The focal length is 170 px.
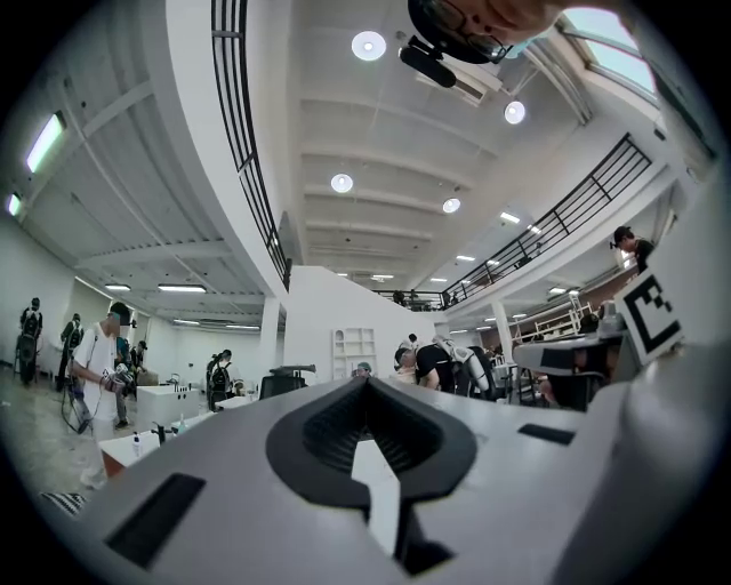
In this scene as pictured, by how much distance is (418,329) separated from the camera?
191.16 inches

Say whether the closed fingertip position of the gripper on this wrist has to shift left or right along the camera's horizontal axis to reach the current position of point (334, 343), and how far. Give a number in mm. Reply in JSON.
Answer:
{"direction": "left", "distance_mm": 768}

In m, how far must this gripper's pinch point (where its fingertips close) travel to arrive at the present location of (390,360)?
4.55

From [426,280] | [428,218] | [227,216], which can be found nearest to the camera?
[227,216]

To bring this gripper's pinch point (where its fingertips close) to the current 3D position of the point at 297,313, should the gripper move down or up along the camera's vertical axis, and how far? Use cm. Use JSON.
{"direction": "down", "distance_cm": 53.9}

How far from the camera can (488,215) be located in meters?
5.16

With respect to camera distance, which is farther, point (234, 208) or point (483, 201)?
point (483, 201)

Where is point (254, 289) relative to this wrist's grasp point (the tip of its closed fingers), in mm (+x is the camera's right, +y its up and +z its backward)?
(-2547, 80, -3427)

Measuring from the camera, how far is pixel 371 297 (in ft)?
16.07

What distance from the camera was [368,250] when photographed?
28.359 feet

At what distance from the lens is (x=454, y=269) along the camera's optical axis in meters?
9.18

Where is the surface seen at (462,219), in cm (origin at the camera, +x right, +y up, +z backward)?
(400.3, 294.2, -629.1)

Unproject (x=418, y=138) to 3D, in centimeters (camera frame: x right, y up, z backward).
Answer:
(155.6, 444.9, -393.8)

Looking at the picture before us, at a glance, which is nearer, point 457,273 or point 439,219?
point 439,219

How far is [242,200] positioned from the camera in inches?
67.60

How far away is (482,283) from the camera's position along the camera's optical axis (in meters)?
6.06

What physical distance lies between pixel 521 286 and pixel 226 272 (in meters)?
7.30

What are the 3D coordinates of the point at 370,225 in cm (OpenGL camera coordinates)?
(22.9, 281.8, -714.8)

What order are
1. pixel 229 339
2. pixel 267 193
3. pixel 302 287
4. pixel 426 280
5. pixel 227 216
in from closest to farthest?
pixel 227 216 < pixel 267 193 < pixel 302 287 < pixel 229 339 < pixel 426 280

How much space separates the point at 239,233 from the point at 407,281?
33.024ft

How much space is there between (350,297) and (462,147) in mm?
5885

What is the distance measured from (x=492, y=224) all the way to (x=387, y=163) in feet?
16.57

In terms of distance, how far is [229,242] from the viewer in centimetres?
169.9

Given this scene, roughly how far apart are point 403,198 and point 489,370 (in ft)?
20.11

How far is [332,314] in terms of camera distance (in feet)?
14.55

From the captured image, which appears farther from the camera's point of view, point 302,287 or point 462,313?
point 462,313

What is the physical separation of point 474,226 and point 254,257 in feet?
23.52
